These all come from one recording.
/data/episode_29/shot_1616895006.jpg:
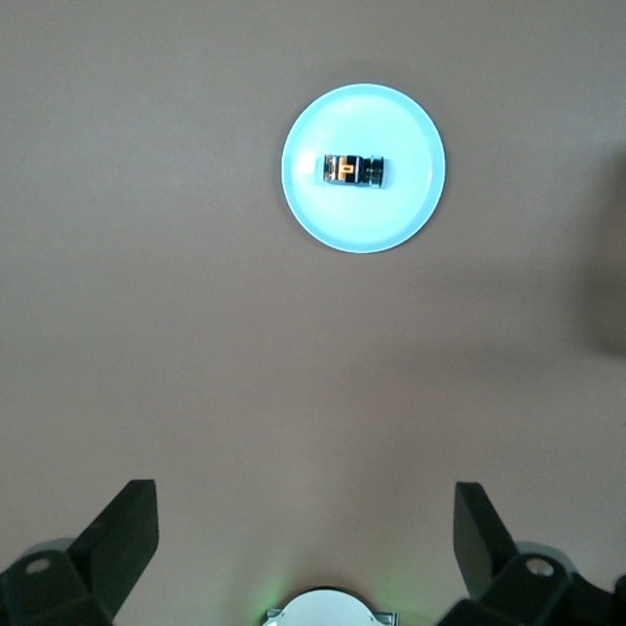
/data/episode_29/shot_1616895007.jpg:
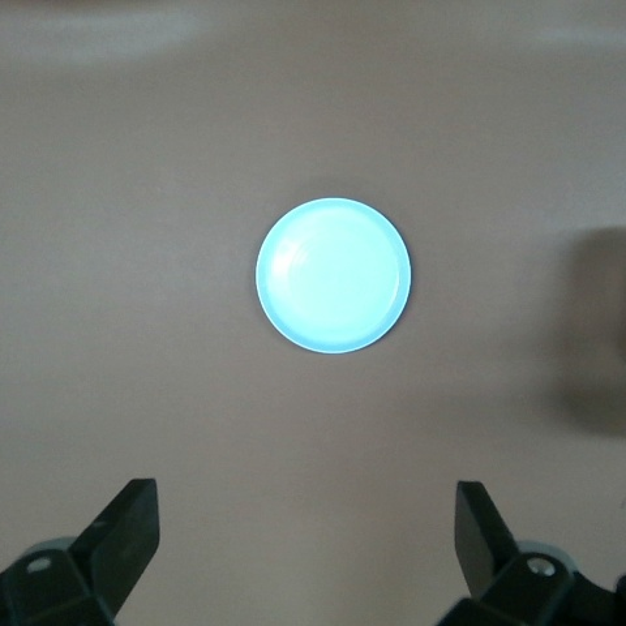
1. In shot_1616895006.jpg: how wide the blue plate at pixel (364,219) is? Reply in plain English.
It's about 0.187 m across.
